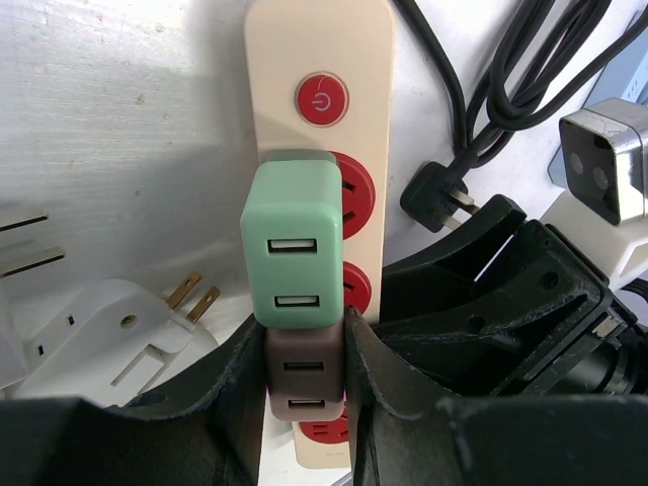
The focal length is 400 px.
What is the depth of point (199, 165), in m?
0.147
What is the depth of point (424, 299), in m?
0.213
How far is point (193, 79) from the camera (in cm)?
13.4
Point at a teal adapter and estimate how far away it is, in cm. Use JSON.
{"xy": [291, 220], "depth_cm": 10.3}
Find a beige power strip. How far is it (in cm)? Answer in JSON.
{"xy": [320, 55], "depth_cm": 11.1}
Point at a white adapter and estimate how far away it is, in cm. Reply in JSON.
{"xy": [117, 341], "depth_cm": 14.3}
